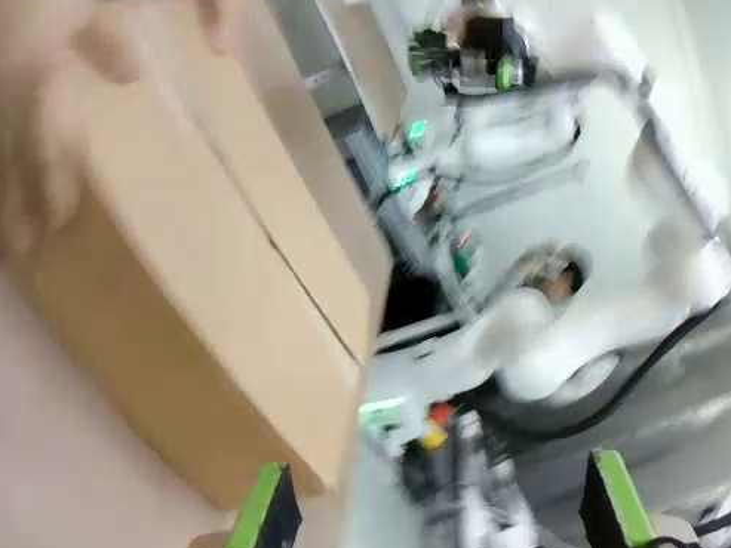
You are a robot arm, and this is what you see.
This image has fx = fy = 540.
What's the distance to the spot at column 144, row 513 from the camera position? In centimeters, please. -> It's roughly 31.6 centimeters from the lens.
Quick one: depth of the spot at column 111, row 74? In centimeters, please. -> Depth: 26.9 centimeters.
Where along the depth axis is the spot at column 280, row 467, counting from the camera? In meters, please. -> Estimated at 0.128 meters.
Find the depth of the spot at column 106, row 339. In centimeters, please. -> 30.5 centimeters.
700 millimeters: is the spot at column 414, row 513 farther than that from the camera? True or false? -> true
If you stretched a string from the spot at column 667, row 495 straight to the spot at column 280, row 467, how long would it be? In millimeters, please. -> Straight line: 2855 millimeters.
